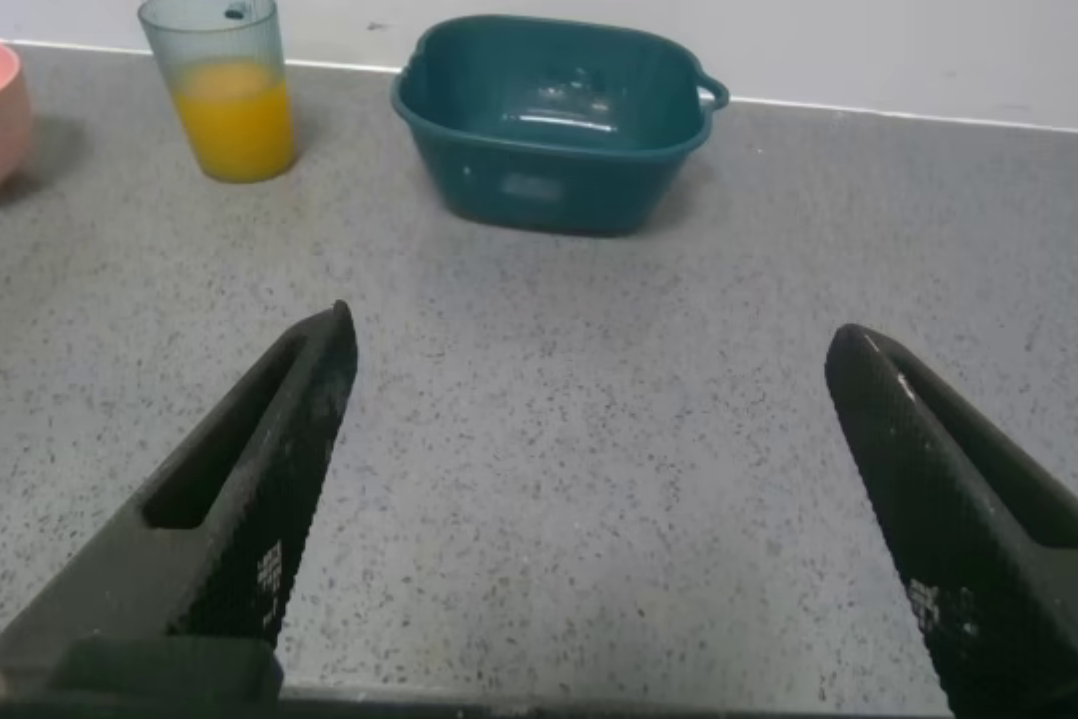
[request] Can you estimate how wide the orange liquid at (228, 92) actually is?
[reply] 2.7 inches.
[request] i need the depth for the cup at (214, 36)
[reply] 15.9 inches.
